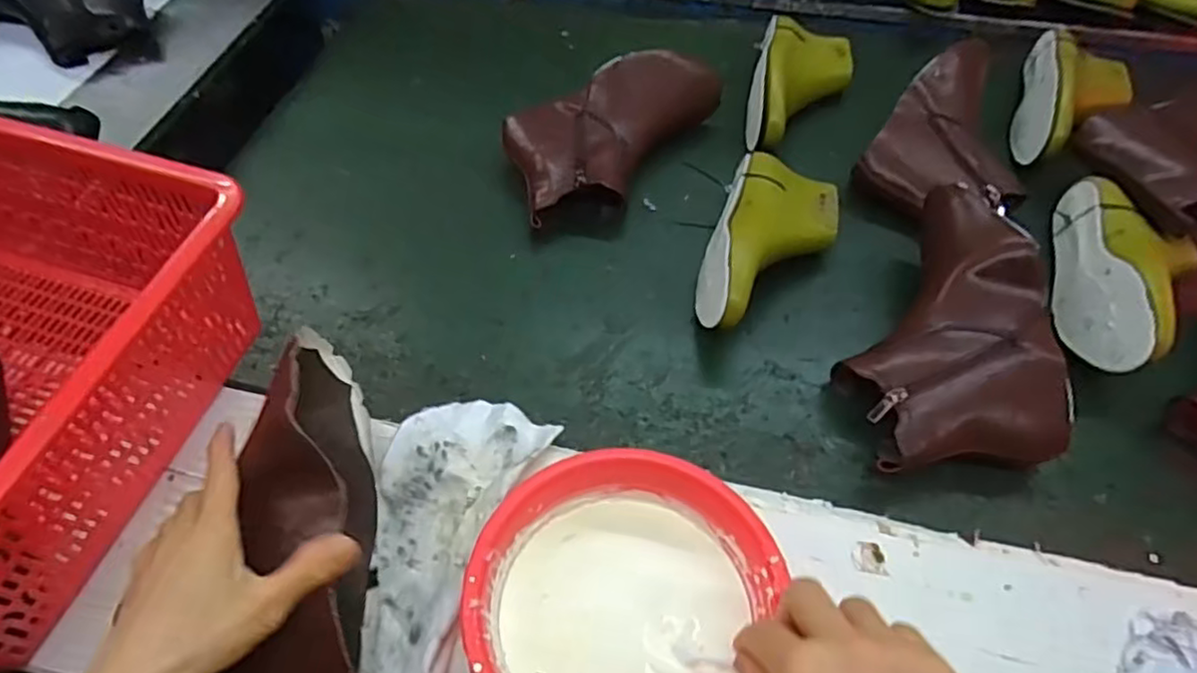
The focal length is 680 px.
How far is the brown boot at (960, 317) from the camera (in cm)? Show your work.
Edges: (948, 184), (948, 460)
Real span ≈ 23.8 cm
Span in the image = 460 - 184 = 276 px
Depth = focal length * real span / span in the image = 680 * 23.8 / 276 = 58.6 cm
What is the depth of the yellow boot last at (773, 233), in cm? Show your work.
Edges: (775, 156), (709, 329)
Real span ≈ 17.7 cm
Span in the image = sqrt((775 - 709)^2 + (329 - 156)^2) = 185 px
Depth = focal length * real span / span in the image = 680 * 17.7 / 185 = 65.1 cm
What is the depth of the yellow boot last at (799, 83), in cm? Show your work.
Edges: (772, 16), (771, 149)
Real span ≈ 15.6 cm
Span in the image = sqrt((772 - 771)^2 + (149 - 16)^2) = 133 px
Depth = focal length * real span / span in the image = 680 * 15.6 / 133 = 79.8 cm
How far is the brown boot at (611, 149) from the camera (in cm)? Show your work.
Edges: (524, 185), (719, 77)
Real span ≈ 24.7 cm
Span in the image = sqrt((719 - 524)^2 + (185 - 77)^2) = 223 px
Depth = focal length * real span / span in the image = 680 * 24.7 / 223 = 75.3 cm
